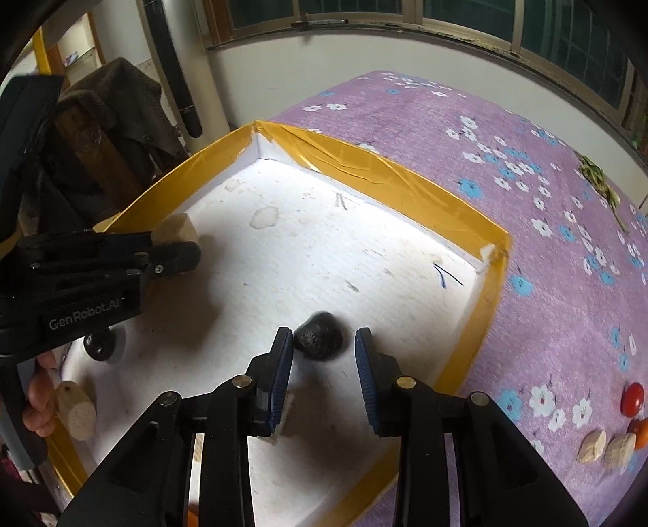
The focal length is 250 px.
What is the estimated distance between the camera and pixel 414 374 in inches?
4.71

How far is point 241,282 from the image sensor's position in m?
0.155

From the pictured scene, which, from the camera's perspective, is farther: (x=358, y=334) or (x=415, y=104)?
(x=415, y=104)

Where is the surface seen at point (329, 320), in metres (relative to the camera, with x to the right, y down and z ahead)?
(0.004, 0.024, 0.119)

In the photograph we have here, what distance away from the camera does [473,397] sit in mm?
62

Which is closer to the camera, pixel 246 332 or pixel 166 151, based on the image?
pixel 246 332

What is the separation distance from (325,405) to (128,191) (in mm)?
899

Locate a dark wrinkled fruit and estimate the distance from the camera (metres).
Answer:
(320, 337), 0.112 metres

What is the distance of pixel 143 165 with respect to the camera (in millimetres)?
672

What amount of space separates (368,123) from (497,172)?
6.31 inches

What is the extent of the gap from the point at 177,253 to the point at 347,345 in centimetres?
11.2

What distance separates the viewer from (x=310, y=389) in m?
0.120

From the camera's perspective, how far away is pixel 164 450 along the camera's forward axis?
0.040 metres

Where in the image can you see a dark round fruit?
[99,345]

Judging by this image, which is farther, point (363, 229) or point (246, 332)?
point (363, 229)

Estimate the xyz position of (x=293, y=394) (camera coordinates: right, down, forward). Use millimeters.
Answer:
(-15, 65, 119)

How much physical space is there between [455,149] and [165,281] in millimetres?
312

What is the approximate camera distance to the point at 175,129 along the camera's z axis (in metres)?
0.674

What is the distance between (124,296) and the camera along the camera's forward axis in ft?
0.238
